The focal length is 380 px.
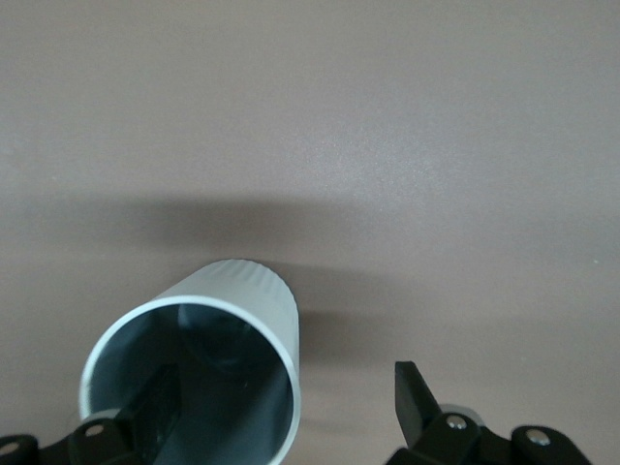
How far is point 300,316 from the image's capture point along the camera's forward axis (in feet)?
0.746

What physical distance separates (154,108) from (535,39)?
0.218 meters

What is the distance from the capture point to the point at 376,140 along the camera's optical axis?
0.705ft

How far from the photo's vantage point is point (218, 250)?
0.222 m

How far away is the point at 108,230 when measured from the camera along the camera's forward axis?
21.9 centimetres

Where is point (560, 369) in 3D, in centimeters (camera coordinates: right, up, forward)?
(15.5, -8.5, 23.2)

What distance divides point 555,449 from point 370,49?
7.76 inches

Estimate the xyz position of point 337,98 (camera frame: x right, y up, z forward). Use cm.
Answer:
(1.4, 7.7, 21.2)

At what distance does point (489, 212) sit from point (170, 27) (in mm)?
211

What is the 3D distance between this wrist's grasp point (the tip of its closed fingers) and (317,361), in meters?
0.071

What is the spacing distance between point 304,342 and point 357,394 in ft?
0.156

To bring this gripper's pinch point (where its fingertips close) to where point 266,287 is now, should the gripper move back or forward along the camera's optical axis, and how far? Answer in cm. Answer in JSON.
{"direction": "forward", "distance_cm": 2.2}

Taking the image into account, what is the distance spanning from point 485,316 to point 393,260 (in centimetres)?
6.7

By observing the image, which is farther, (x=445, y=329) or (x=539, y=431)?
(x=445, y=329)

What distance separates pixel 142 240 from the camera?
220 millimetres

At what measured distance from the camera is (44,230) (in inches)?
8.63

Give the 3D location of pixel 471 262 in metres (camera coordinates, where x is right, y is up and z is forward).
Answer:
(0.095, -0.017, 0.224)

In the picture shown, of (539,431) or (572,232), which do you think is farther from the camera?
(572,232)

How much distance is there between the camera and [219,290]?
0.506ft

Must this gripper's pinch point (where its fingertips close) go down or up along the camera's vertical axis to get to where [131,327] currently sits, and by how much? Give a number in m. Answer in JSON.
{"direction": "up", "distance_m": 0.021}

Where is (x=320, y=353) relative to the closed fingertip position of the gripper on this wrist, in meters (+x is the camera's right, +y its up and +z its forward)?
(0.016, -0.013, 0.066)

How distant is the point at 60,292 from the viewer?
0.733 ft

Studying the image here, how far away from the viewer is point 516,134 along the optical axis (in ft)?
0.705

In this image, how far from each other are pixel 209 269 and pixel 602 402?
25.6 centimetres
